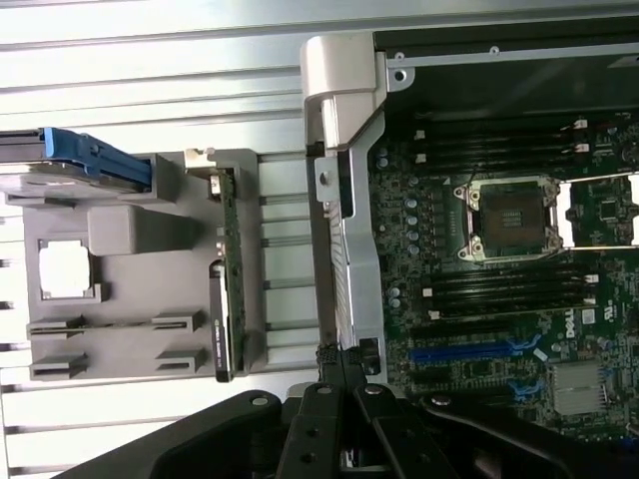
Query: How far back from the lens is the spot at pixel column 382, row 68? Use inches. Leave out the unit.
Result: 7.9
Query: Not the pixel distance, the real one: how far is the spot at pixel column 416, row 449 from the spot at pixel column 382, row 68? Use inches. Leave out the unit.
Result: 7.1
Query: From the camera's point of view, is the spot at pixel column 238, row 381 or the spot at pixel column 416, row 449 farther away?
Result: spot at pixel column 238, row 381
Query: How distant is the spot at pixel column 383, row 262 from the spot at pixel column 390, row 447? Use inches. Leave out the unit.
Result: 10.7
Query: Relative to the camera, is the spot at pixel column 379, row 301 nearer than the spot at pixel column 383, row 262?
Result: Yes.
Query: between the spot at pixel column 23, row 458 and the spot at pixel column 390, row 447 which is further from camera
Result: spot at pixel column 23, row 458
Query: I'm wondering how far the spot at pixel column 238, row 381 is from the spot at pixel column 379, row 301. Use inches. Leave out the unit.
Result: 8.8
